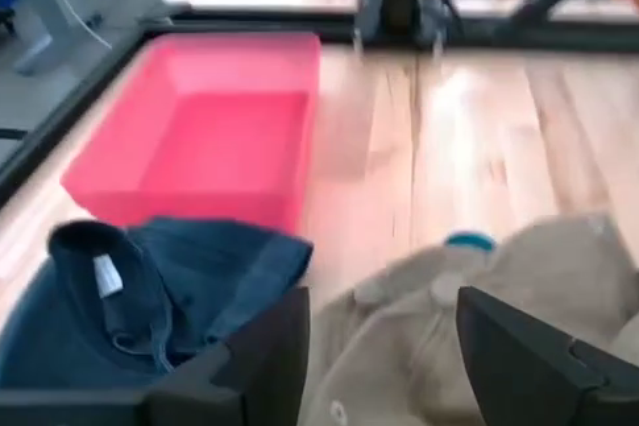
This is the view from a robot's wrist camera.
[request] From fingertips to the tan hat, what's the distance (mm)? Reply in plain English.
[reply] Close to 103 mm.
[request] How far must you still advance to be level with the pink bin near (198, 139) (mm)? Reply in plain English.
[reply] 378 mm in the pointing direction.
[request] How far sideways must you move the gripper to be aligned with the pink bin (mm)? Reply in plain English.
[reply] Roughly 176 mm to the left.
